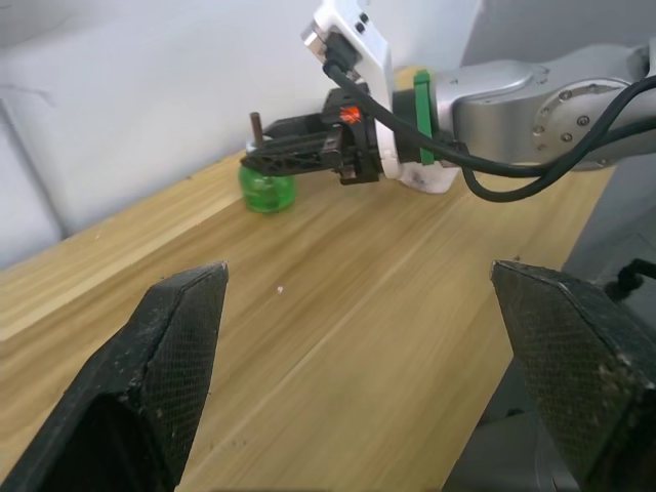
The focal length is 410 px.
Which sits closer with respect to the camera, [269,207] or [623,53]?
[623,53]

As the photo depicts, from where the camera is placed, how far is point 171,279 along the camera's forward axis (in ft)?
0.270

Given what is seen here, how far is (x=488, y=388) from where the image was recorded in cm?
24.1

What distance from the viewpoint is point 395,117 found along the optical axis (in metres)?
0.207

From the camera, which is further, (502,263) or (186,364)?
(502,263)

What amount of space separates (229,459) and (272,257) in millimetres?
139

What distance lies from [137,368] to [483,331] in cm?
24.9

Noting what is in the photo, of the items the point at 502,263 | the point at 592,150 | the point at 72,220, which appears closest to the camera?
the point at 502,263

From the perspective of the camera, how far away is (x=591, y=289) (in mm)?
75

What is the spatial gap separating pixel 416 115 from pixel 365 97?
57 millimetres

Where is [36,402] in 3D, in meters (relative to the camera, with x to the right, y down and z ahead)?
(-0.162, 0.086, 0.220)

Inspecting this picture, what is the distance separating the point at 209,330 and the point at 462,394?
19.5 cm

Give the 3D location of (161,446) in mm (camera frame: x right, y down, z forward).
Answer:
(-27, 33, 65)

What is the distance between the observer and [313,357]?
0.250 metres

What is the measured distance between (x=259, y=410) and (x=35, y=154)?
0.233 metres

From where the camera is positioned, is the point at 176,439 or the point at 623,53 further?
the point at 623,53

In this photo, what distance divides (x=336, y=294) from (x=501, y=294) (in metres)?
0.184

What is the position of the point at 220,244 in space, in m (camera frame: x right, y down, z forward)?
(-0.083, -0.001, 0.310)

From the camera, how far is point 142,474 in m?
0.065

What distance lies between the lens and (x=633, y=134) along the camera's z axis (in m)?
0.209

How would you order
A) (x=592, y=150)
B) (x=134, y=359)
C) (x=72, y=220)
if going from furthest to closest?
1. (x=72, y=220)
2. (x=592, y=150)
3. (x=134, y=359)

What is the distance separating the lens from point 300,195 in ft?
1.158

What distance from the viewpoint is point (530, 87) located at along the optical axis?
22.6 cm
